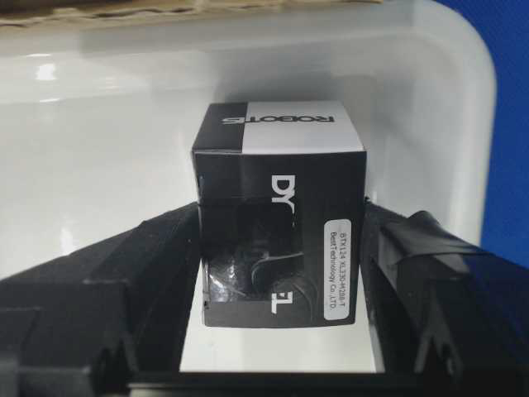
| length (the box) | 7.0cm |
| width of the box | 4.3cm |
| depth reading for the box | 13.8cm |
